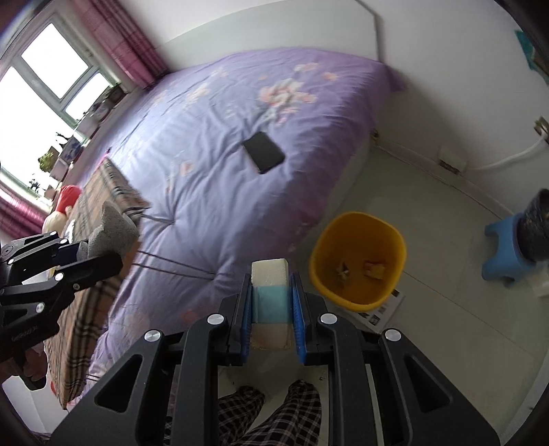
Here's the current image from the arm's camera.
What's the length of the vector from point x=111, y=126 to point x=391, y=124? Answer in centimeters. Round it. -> 216
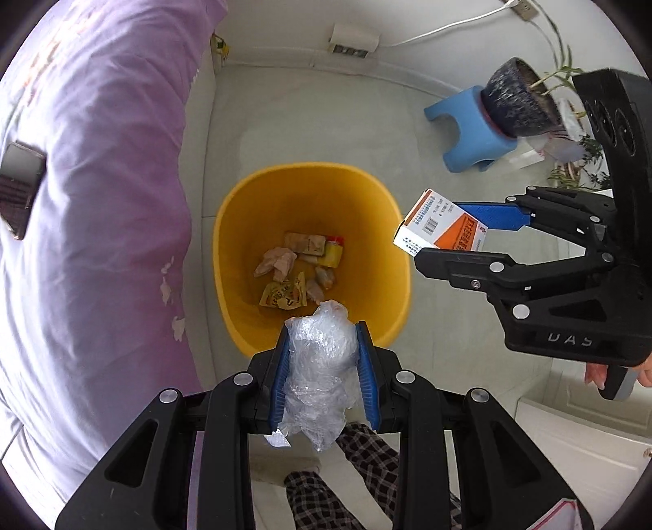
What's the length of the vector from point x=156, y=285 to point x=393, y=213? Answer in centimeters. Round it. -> 26
